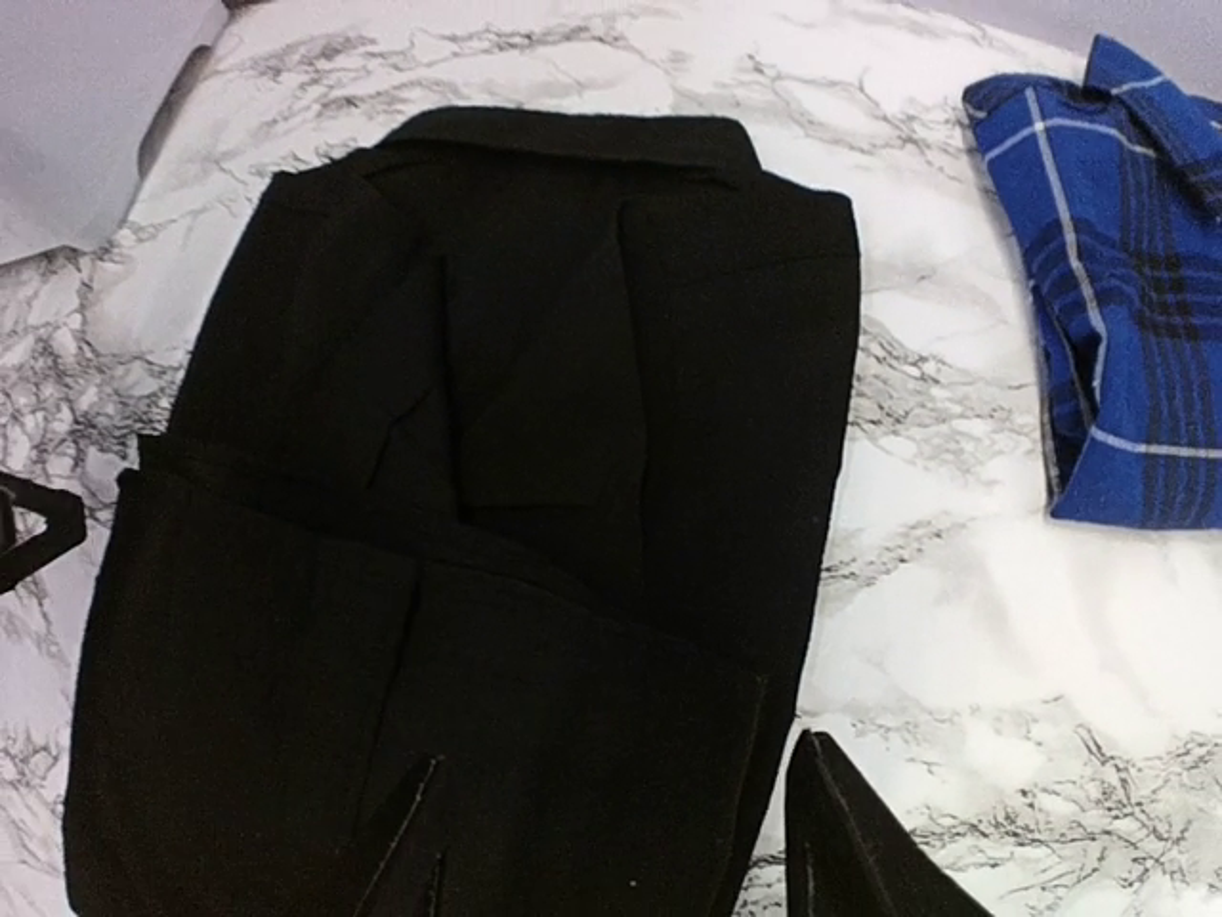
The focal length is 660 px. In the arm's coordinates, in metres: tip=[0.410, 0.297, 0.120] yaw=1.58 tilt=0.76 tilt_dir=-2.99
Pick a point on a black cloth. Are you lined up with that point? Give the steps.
Black cloth: at (461, 577)
Going straight down, the gripper lands at: (645, 722)
Gap right in the image ≈ -0.055 m
Gap up in the image ≈ 0.045 m
Image right, in the arm's axes = (cos(yaw), sin(yaw)) = (cos(1.58), sin(1.58)) = (-0.009, 1.000)
Image up, in the arm's axes = (-sin(yaw), cos(yaw)) = (-1.000, -0.009)
Move = gap right * image right + gap up * image up = -0.055 * (-0.009, 1.000) + 0.045 * (-1.000, -0.009) = (-0.045, -0.055) m
Goal = tip + move = (0.410, 0.297) + (-0.045, -0.055) = (0.365, 0.242) m
Length of the move = sqrt((-0.045)^2 + (-0.055)^2) = 0.071 m
Lined up (within 0.02 m)? 0.071 >= 0.02, so no
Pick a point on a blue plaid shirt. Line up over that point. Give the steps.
Blue plaid shirt: at (1104, 167)
Going straight down, the gripper lands at: (645, 722)
Gap right in the image ≈ 0.184 m
Gap up in the image ≈ 0.173 m
Image right, in the arm's axes = (cos(yaw), sin(yaw)) = (cos(1.58), sin(1.58)) = (-0.009, 1.000)
Image up, in the arm's axes = (-sin(yaw), cos(yaw)) = (-1.000, -0.009)
Move = gap right * image right + gap up * image up = 0.184 * (-0.009, 1.000) + 0.173 * (-1.000, -0.009) = (-0.175, 0.182) m
Goal = tip + move = (0.410, 0.297) + (-0.175, 0.182) = (0.235, 0.479) m
Length of the move = sqrt((-0.175)^2 + 0.182^2) = 0.252 m
Already lined up (within 0.02 m)? 0.252 >= 0.02, so no
